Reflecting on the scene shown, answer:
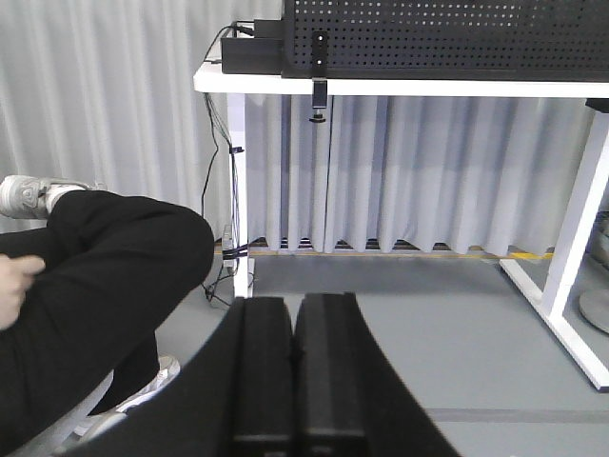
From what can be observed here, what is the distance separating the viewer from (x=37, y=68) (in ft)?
5.316

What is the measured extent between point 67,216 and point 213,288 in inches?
36.40

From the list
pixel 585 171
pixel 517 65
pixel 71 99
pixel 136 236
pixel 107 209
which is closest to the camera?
pixel 136 236

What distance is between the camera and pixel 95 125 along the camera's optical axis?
5.592 feet

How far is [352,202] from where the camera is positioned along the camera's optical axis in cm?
188.5

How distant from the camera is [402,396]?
3.12 inches

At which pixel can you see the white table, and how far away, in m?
(400, 87), 0.976 m

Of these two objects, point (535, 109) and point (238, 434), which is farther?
point (535, 109)

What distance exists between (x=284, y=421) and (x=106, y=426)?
40.45 inches

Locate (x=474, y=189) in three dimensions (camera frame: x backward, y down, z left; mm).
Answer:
(-1861, -73, -710)

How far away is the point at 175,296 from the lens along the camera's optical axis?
724 mm

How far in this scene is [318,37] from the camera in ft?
3.094

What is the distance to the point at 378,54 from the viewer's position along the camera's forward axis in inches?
38.07

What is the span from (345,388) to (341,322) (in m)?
0.020

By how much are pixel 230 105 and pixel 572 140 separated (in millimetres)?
1340

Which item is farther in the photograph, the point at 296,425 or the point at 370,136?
the point at 370,136

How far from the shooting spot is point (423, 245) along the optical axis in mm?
1965

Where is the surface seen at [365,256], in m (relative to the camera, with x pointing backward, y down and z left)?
(-1.961, 0.201, -0.298)
